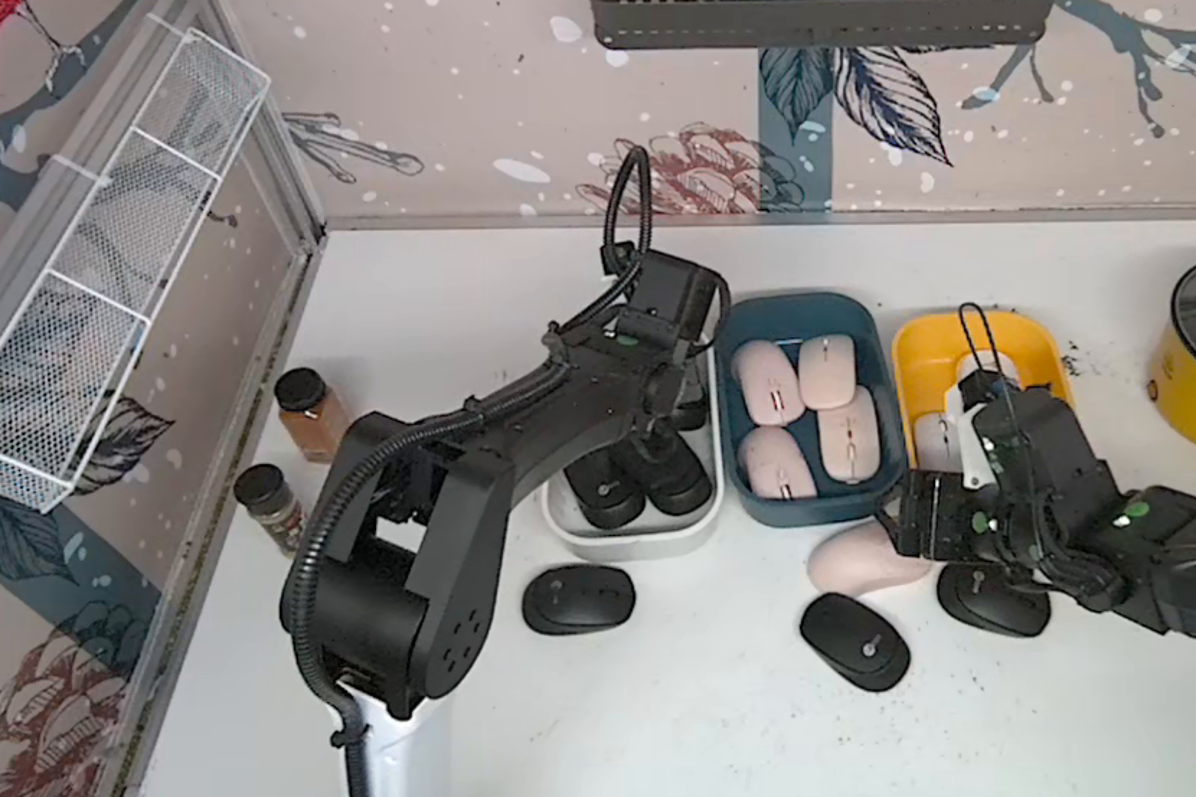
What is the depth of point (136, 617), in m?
0.948
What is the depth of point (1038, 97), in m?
1.164
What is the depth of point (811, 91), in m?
1.161
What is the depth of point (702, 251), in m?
1.271
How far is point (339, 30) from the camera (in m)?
1.087
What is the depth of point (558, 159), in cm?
122.4
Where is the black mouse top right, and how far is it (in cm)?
(979, 590), 90.4 cm
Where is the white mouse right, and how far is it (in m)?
(935, 434), 1.014 m
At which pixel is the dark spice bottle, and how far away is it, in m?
(257, 487), 0.893 m
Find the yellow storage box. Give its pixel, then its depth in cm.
(1032, 350), 104.2 cm
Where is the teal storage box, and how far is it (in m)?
(810, 391), 1.042 m
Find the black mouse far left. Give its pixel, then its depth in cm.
(558, 598), 90.4 cm
